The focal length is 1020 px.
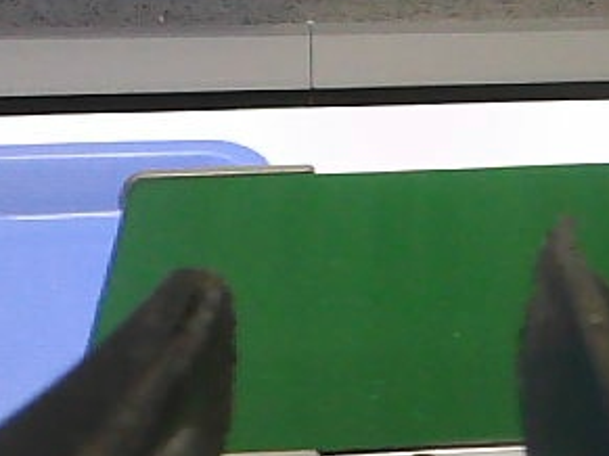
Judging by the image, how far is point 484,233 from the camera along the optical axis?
399mm

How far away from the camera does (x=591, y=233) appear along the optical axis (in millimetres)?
396

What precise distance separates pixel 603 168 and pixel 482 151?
146 mm

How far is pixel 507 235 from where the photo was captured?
397 millimetres

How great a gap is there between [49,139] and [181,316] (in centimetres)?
51.5

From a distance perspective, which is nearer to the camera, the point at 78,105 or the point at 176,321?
the point at 176,321

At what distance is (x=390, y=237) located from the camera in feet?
1.315

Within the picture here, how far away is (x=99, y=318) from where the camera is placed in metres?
0.375

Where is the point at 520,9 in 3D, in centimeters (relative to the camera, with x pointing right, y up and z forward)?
(12.5, 12.6, 57.8)

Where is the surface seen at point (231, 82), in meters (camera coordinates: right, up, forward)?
(-0.044, 0.087, 0.612)

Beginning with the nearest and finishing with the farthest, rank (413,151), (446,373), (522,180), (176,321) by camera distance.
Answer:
(176,321) < (446,373) < (522,180) < (413,151)

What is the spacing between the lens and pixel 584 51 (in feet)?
1.950

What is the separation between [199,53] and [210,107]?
0.127 ft

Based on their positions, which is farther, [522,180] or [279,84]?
[279,84]

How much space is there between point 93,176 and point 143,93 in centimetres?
10.9

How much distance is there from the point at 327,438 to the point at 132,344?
0.227 meters

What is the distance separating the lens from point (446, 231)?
1.317 feet

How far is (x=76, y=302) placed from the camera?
478mm

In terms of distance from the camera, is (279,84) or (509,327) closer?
(509,327)

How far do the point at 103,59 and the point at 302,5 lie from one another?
0.396 ft

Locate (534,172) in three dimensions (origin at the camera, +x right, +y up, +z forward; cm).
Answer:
(9.8, 2.3, 43.2)

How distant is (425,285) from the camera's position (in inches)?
14.78

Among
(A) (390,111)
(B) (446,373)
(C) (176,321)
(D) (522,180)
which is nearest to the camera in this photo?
(C) (176,321)
